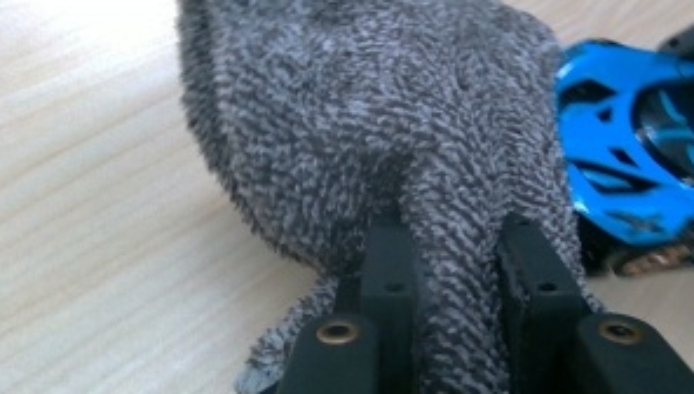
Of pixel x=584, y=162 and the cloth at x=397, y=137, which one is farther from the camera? Pixel x=584, y=162.
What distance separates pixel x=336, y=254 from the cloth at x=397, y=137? 1 inch.
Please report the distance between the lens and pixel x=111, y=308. 6 inches.
